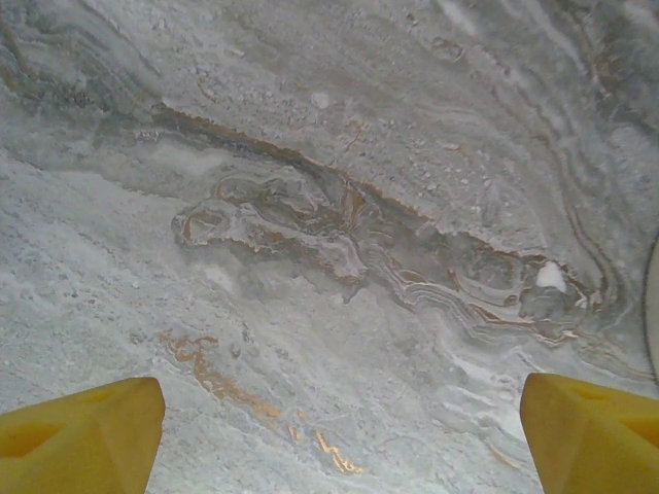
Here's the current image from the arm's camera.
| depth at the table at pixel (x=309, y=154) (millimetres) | 228 |
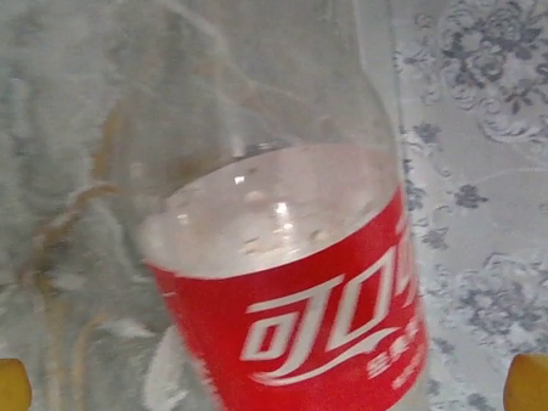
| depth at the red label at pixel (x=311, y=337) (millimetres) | 92 |
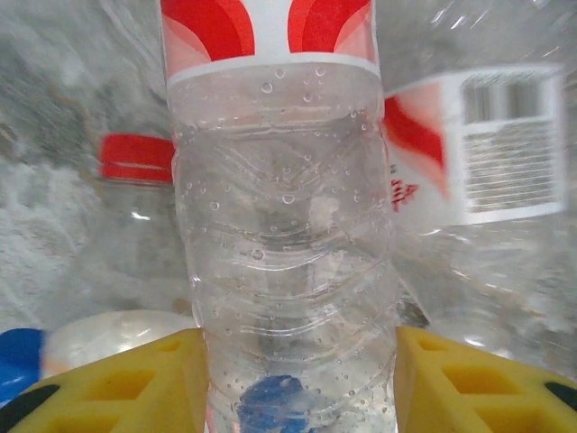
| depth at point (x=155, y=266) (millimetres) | 180 |
